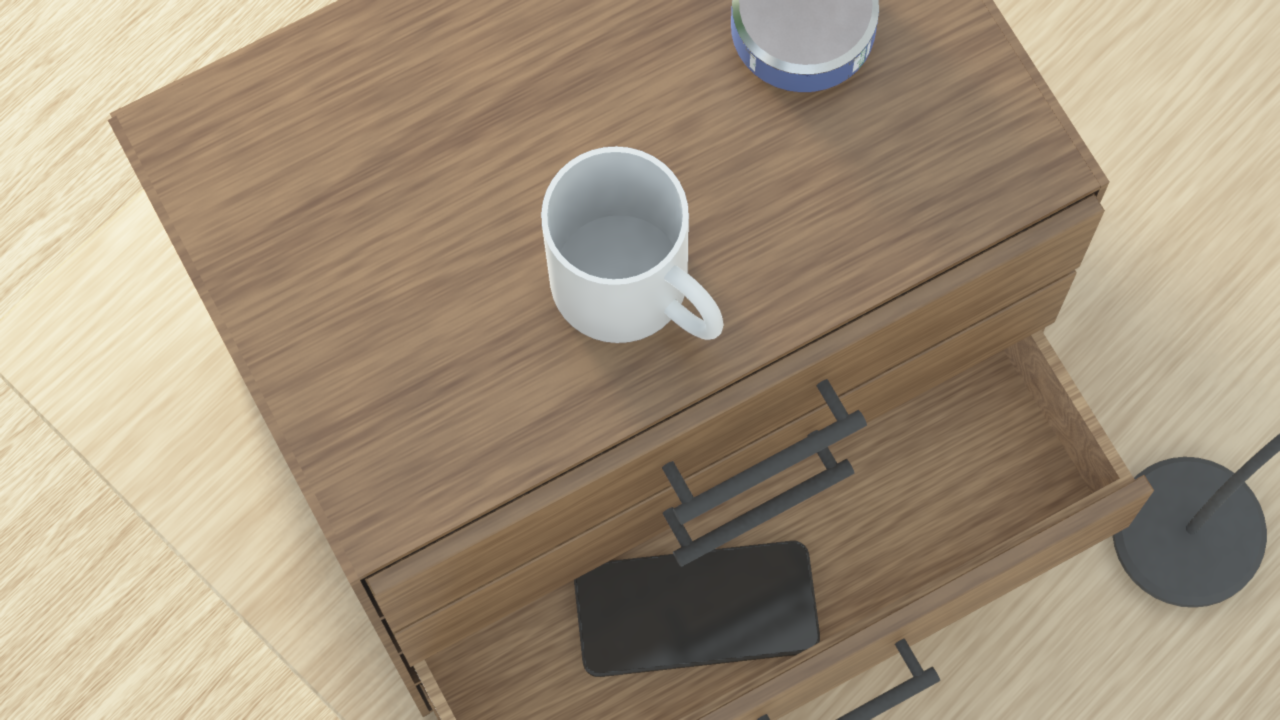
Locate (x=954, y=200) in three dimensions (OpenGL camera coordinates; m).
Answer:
(0.182, 0.092, -1.516)

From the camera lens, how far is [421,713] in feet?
6.118

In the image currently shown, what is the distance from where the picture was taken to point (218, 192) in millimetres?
1523

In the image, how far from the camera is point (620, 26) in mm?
1551

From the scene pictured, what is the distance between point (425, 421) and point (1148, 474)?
2.141ft

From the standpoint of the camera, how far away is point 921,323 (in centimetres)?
154.0

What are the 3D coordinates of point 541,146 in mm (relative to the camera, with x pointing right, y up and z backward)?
(-57, 124, -1529)

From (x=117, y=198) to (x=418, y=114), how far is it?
4.557 feet

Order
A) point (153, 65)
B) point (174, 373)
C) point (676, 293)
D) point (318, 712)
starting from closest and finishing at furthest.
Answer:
point (676, 293)
point (174, 373)
point (318, 712)
point (153, 65)

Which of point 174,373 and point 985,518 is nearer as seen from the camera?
point 985,518

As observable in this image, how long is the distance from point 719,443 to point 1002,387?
0.344 m

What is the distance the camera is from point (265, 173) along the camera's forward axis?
5.005 ft

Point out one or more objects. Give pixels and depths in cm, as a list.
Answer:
- mug (622, 238): 150.7 cm

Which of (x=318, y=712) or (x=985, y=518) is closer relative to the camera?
(x=985, y=518)

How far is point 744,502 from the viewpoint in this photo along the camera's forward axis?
5.910 ft

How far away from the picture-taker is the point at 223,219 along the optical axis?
1518 millimetres

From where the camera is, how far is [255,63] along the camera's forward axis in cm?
154.6

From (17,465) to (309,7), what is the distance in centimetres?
59.9
